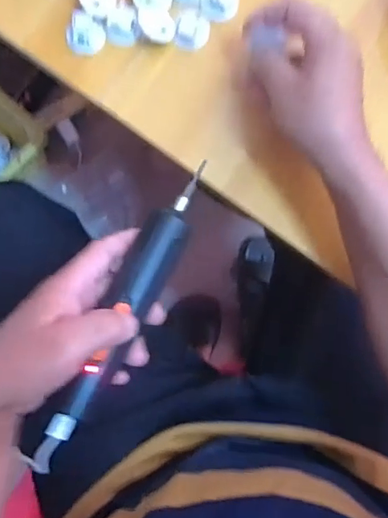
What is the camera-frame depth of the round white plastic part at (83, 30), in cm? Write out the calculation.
Opposite edges: (82, 10), (82, 56)
True span across the view ≈ 3.8 cm
Span in the image = 56 - 10 = 46 px
Focal length ≈ 500 px
Distance from the camera = focal length * true span / span in the image = 500 * 3.8 / 46 = 41.3 cm
